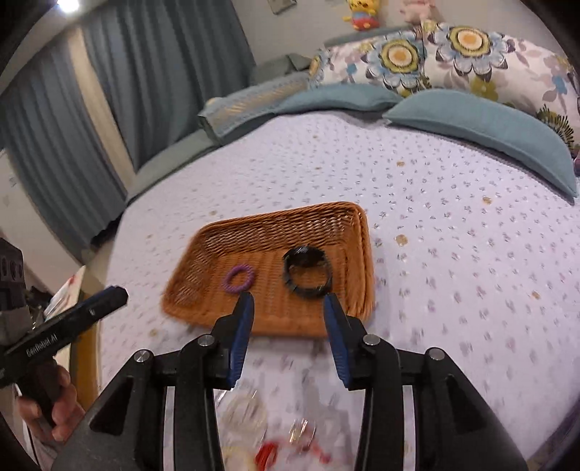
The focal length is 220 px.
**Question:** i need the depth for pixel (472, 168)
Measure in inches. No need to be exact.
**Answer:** Roughly 14 in

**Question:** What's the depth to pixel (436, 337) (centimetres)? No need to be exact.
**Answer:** Roughly 19 cm

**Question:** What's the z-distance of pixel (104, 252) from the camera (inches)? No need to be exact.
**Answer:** Roughly 70 in

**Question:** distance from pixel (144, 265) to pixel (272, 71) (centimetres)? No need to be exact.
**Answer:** Roughly 185 cm

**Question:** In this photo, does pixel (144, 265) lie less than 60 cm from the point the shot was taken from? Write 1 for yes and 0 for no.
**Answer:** 1

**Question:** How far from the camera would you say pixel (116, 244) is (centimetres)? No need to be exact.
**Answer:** Roughly 62 cm

